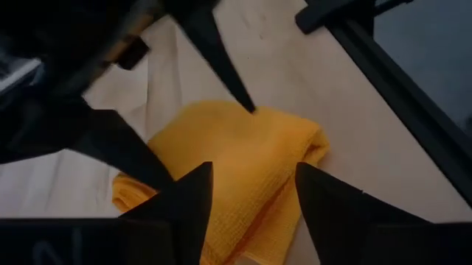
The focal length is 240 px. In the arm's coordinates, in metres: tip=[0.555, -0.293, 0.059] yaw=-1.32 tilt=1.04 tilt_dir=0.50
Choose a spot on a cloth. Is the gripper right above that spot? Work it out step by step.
Cloth: at (254, 144)
Where the gripper would land: (285, 207)
Gap right in the image ≈ -0.010 m
Gap up in the image ≈ 0.037 m
Image right, in the arm's axes = (cos(yaw), sin(yaw)) = (cos(-1.32), sin(-1.32)) = (0.248, -0.969)
Image up, in the arm's axes = (-sin(yaw), cos(yaw)) = (0.969, 0.248)
Move = gap right × image right + gap up × image up = -0.010 × (0.248, -0.969) + 0.037 × (0.969, 0.248) = (0.033, 0.019) m
New position = tip + move = (0.555, -0.293) + (0.033, 0.019) = (0.588, -0.274) m
Distance to move = √(0.033² + 0.019²) = 0.038 m
Lined up (within 0.02 m)? 0.038 ≥ 0.02, so no
